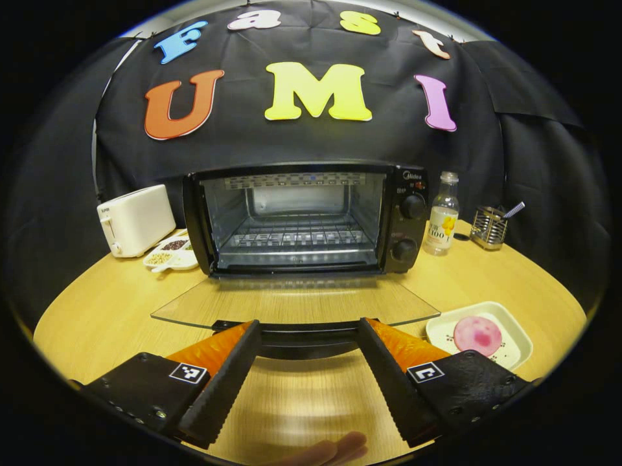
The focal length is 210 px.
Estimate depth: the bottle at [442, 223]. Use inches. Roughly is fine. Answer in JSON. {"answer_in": 13}
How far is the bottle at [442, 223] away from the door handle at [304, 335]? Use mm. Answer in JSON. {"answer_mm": 331}
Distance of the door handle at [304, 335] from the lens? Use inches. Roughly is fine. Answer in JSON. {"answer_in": 5}
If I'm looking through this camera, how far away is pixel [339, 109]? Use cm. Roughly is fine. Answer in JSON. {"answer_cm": 50}
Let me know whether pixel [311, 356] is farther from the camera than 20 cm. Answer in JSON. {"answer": false}
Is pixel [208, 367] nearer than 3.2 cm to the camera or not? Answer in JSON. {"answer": false}
